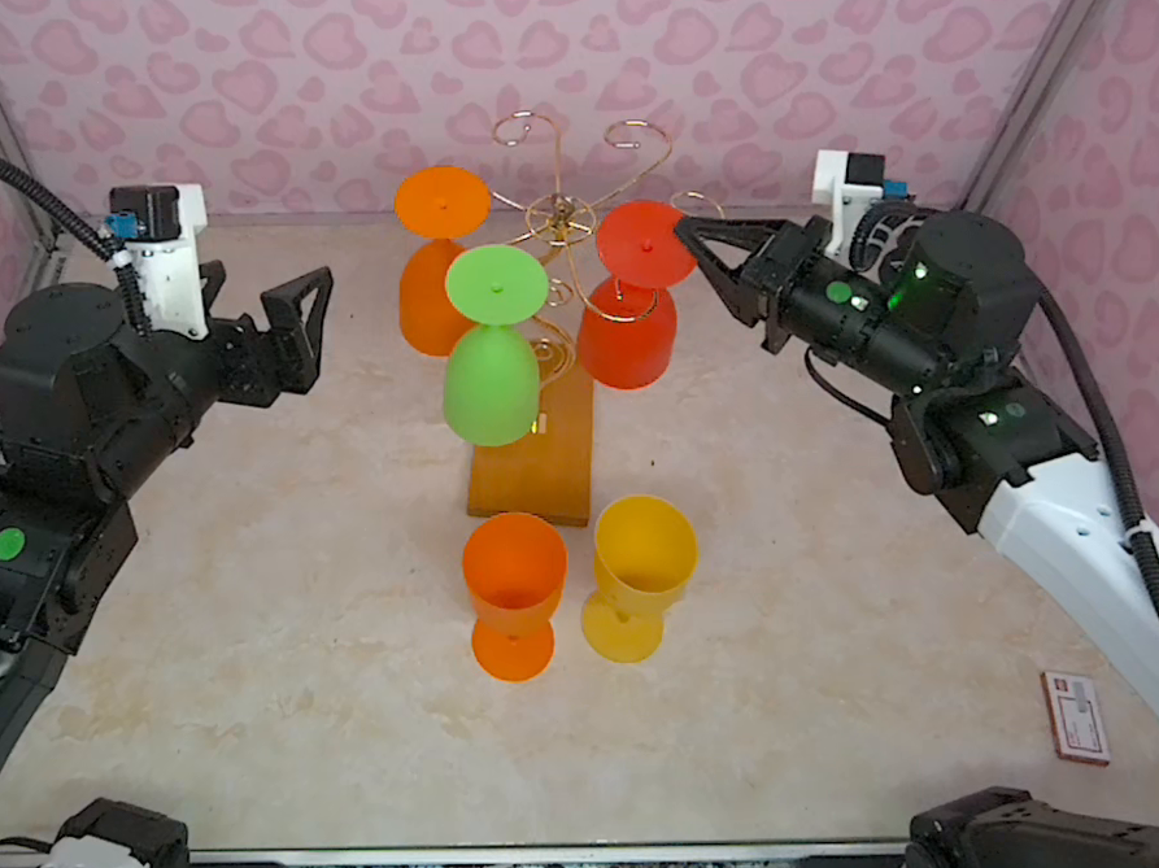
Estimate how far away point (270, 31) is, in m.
1.059
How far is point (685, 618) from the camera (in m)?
0.906
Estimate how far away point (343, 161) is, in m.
1.199
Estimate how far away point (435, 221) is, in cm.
76.5
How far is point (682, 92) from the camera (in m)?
1.131
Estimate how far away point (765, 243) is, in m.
0.673
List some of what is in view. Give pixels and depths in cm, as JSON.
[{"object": "yellow wine glass", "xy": [644, 555], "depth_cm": 83.5}]
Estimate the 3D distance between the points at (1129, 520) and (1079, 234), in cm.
69.7
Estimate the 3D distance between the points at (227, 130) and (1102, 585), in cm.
96.5
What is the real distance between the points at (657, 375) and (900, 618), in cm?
34.3
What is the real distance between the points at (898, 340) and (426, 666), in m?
0.507
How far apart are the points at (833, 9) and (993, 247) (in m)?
0.582
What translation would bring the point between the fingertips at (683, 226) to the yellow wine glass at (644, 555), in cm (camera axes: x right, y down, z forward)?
-0.5, 27.4, 12.5
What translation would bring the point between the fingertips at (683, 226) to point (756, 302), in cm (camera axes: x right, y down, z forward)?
3.3, 5.6, -6.7
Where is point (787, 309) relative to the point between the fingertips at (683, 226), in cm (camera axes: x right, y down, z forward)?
5.4, 6.0, -6.4
